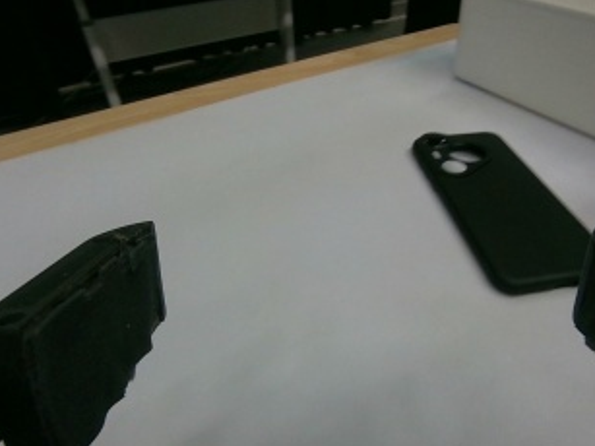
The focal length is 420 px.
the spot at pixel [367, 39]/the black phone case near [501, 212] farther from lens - The spot at pixel [367, 39].
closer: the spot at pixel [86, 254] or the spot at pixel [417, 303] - The spot at pixel [86, 254].
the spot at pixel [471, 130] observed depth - 14.3 in.
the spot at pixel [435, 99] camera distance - 16.2 in.
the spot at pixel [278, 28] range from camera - 70.1 in.
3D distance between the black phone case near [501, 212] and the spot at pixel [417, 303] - 3.7 in.
